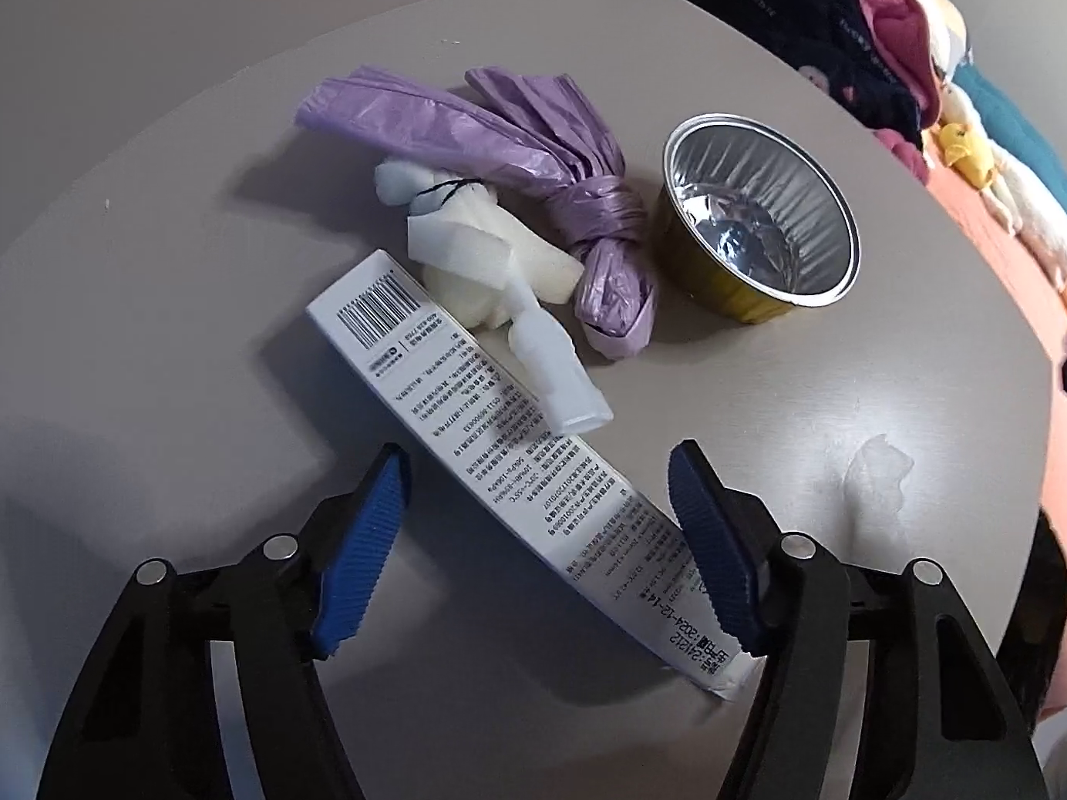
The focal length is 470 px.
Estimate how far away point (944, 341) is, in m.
0.180
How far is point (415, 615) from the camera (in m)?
0.106
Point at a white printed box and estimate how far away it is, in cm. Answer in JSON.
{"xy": [477, 418], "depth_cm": 10.5}
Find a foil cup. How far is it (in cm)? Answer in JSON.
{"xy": [755, 230], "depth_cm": 16.8}
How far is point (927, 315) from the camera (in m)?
0.185
